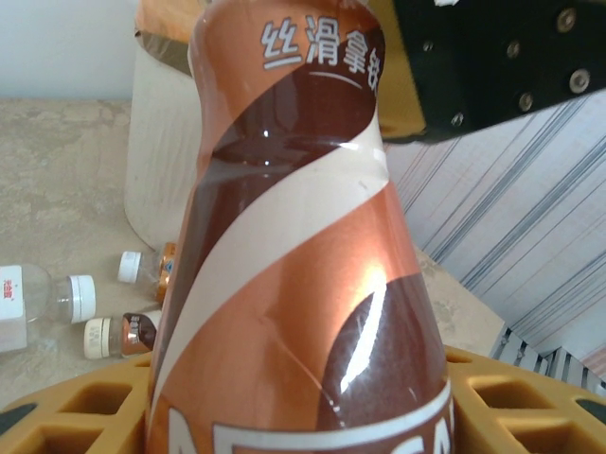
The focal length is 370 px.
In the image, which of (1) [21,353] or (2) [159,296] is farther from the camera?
(2) [159,296]

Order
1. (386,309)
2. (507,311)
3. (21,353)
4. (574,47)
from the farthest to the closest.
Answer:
(507,311)
(21,353)
(574,47)
(386,309)

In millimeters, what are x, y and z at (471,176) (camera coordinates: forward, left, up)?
(664, -311, 87)

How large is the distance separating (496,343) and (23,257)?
63.8 centimetres

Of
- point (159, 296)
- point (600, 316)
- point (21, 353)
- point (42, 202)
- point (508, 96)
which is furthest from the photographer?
point (600, 316)

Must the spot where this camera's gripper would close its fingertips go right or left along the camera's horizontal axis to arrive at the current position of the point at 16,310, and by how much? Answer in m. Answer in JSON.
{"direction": "left", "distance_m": 0.208}

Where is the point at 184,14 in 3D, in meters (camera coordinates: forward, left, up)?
(0.267, 0.084, 0.154)

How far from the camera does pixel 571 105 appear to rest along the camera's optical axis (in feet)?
1.82

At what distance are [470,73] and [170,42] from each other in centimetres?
24.3

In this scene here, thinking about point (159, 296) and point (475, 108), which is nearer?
point (475, 108)

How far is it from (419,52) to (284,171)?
8.6 cm

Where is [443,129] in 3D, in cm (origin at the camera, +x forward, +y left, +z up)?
(12.5, -4.9, 3.2)

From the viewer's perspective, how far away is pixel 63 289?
0.987 feet

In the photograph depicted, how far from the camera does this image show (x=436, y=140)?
5.04 inches

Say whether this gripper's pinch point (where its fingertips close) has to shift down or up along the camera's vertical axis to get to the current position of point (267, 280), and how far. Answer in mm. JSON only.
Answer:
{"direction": "up", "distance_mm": 26}

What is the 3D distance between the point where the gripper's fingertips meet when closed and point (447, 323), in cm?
51.9

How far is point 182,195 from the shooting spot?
0.36 meters

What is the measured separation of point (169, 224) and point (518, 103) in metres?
0.35

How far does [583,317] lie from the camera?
601 millimetres

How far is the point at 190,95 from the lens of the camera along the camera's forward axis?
11.80 inches

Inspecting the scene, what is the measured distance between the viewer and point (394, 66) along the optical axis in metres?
0.12

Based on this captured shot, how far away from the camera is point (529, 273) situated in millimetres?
637

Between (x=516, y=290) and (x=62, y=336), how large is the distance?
68.4 cm

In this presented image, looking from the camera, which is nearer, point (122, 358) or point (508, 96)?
point (508, 96)

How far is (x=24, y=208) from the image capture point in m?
0.39

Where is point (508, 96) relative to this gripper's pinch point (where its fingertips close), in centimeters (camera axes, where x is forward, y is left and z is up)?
(1.7, -6.3, 7.3)

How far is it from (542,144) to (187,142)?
55.8cm
